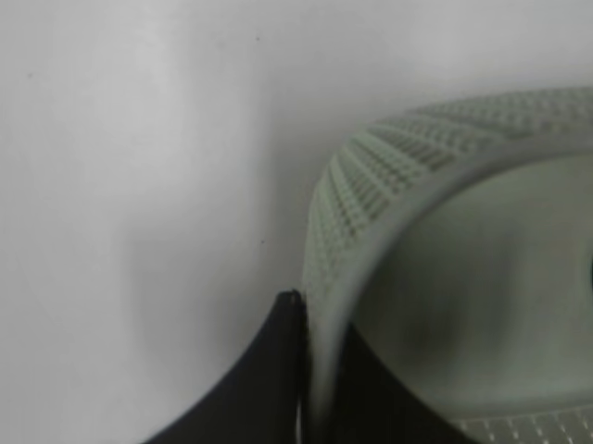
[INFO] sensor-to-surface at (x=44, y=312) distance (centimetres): 18
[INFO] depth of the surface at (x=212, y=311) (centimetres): 18
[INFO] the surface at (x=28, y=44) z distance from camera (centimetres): 15
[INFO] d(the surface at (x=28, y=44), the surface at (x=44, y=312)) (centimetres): 10
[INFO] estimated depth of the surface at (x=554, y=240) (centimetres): 17
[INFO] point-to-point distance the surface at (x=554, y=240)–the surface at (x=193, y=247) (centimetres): 13
